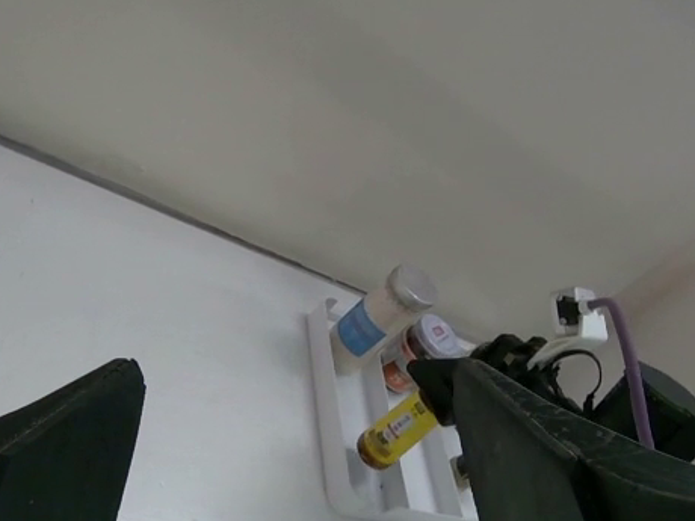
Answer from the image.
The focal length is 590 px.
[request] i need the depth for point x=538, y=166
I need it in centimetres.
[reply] 76.6 centimetres
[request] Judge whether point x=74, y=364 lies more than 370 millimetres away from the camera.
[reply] Yes
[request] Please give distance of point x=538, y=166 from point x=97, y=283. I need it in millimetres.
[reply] 542 millimetres
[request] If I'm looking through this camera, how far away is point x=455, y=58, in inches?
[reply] 25.3 inches
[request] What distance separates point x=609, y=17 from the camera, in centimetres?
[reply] 63.7 centimetres
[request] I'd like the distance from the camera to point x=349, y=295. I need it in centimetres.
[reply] 83.0 centimetres
